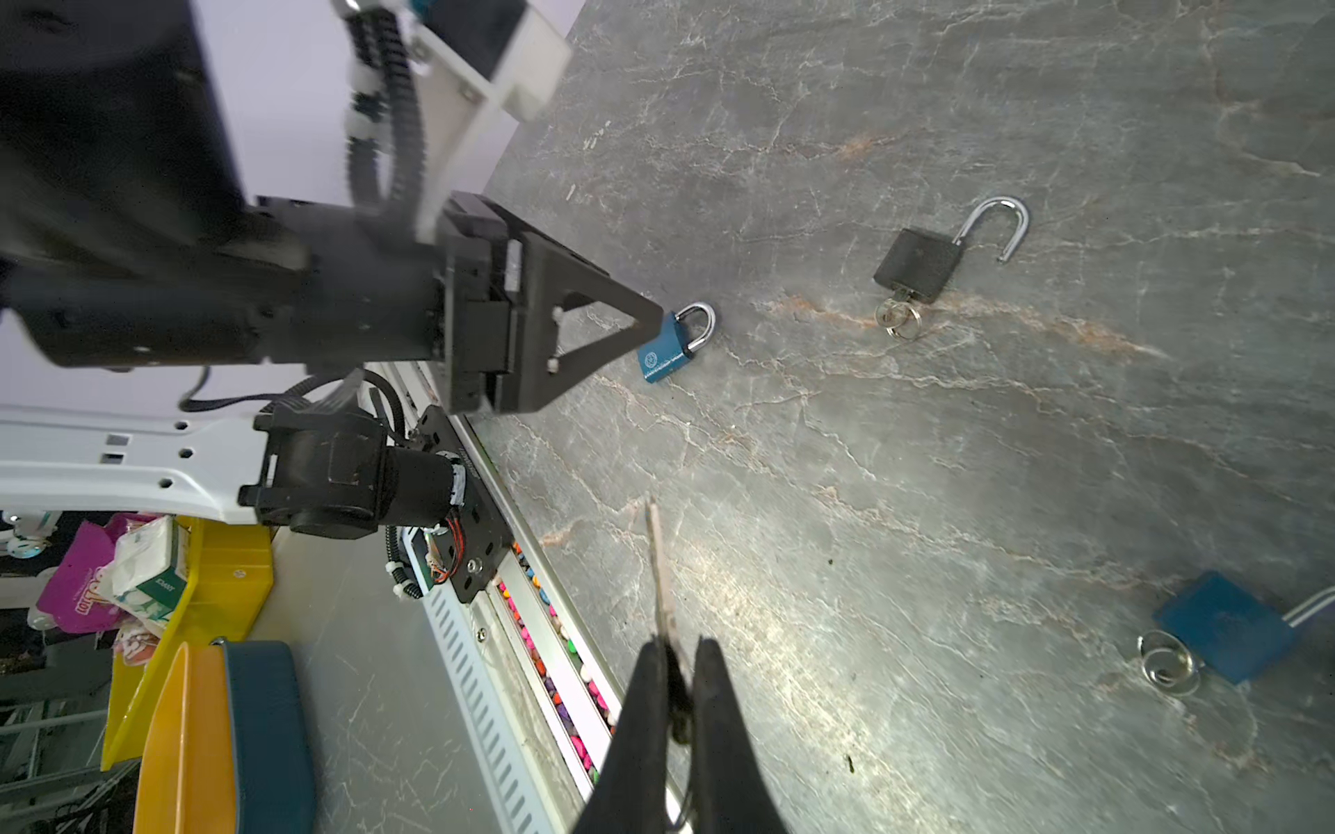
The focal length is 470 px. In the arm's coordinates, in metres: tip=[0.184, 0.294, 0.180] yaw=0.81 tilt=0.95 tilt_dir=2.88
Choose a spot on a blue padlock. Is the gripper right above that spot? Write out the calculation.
Blue padlock: at (669, 352)
Going straight down, the gripper lands at: (866, 609)
Offset right in the picture: about -0.105 m
Offset up in the picture: about 0.150 m
Picture right, in the arm's axes = (cos(yaw), sin(yaw)) = (cos(0.81), sin(0.81)) = (0.689, 0.724)
Picture up, in the arm's axes = (-sin(yaw), cos(yaw)) = (-0.724, 0.689)
Move = offset right * picture right + offset up * picture up = -0.105 * (0.689, 0.724) + 0.150 * (-0.724, 0.689) = (-0.181, 0.027) m
Target = tip + move = (0.184, 0.294) + (-0.181, 0.027) = (0.003, 0.321) m
Length of the move = sqrt((-0.181)^2 + 0.027^2) = 0.183 m
Lined up (within 0.02 m)? 0.183 >= 0.02, so no
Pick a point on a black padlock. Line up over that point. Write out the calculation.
Black padlock: at (920, 262)
Going straight down, the gripper lands at: (866, 609)
Offset right in the picture: about 0.051 m
Offset up in the picture: about 0.157 m
Picture right, in the arm's axes = (cos(yaw), sin(yaw)) = (cos(0.81), sin(0.81)) = (0.689, 0.724)
Picture up, in the arm's axes = (-sin(yaw), cos(yaw)) = (-0.724, 0.689)
Move = offset right * picture right + offset up * picture up = 0.051 * (0.689, 0.724) + 0.157 * (-0.724, 0.689) = (-0.079, 0.145) m
Target = tip + move = (0.184, 0.294) + (-0.079, 0.145) = (0.105, 0.439) m
Length of the move = sqrt((-0.079)^2 + 0.145^2) = 0.165 m
Lined up before the move (within 0.02 m)? 0.165 >= 0.02, so no
